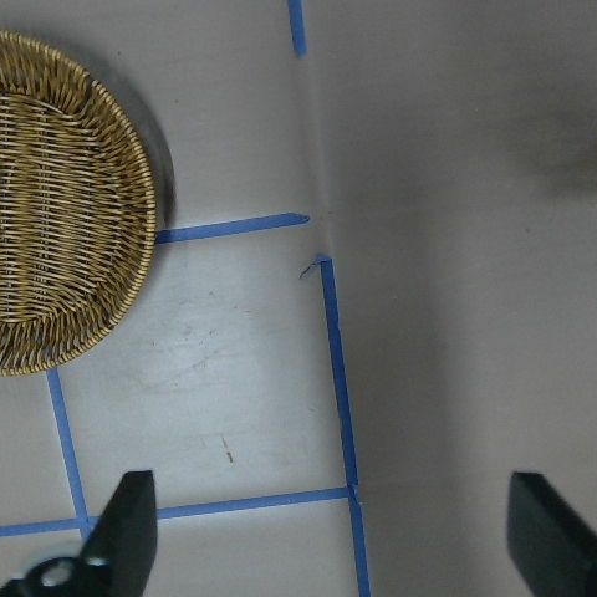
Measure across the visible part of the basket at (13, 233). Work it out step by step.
Actual span ≈ 24.7 cm
Edge pixels: (13, 34), (13, 373)
Span in pixels = 373 - 34 = 339 px
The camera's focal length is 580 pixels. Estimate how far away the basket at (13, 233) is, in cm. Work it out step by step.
Distance from the camera = focal length × actual span / span in pixels = 580 × 24.7 / 339 = 42.3 cm
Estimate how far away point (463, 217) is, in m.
0.455
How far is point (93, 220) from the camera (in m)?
0.457
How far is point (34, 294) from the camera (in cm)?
46.7
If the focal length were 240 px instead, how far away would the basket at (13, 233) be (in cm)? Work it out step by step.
Distance from the camera = focal length × actual span / span in pixels = 240 × 24.7 / 339 = 17.5 cm
